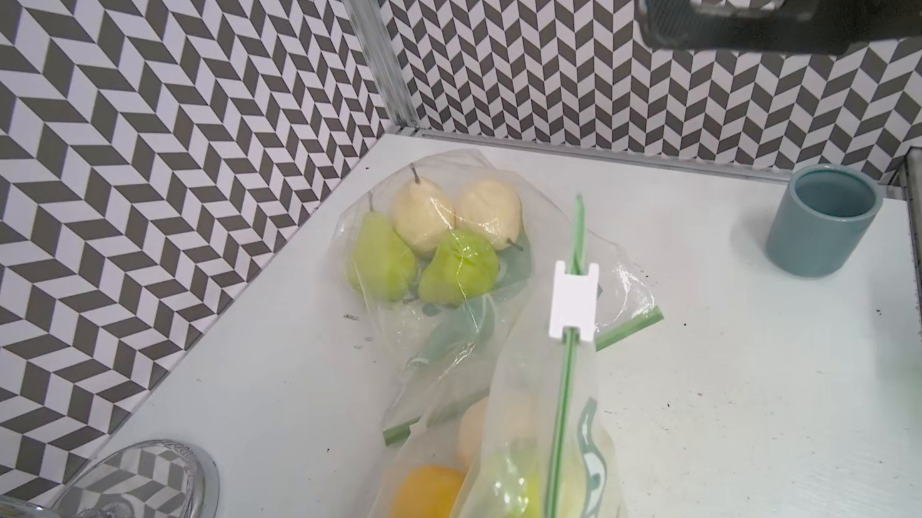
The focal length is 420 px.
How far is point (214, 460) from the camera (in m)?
0.382
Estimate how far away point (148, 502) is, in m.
0.352
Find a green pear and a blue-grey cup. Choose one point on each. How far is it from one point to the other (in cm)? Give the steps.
Green pear: pixel (462, 272), depth ≈ 39.6 cm
Blue-grey cup: pixel (804, 240), depth ≈ 38.0 cm
Difference in the image plane ≈ 31.1 cm
Depth difference = 39.6 - 38.0 = 1.6 cm
Total distance = √(difference in the image plane² + depth difference²) = √(31.1² + 1.6²) = 31.1 cm
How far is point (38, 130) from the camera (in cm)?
34.9
